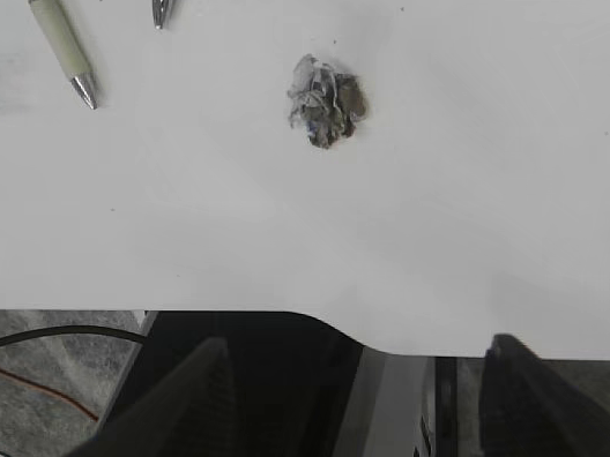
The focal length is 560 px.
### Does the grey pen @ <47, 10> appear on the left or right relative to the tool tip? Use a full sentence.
In the photo, the grey pen @ <47, 10> is found to the left of the gripper.

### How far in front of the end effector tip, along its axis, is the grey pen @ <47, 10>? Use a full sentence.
The remaining forward travel before the fingers are even with the grey pen @ <47, 10> is 194 millimetres.

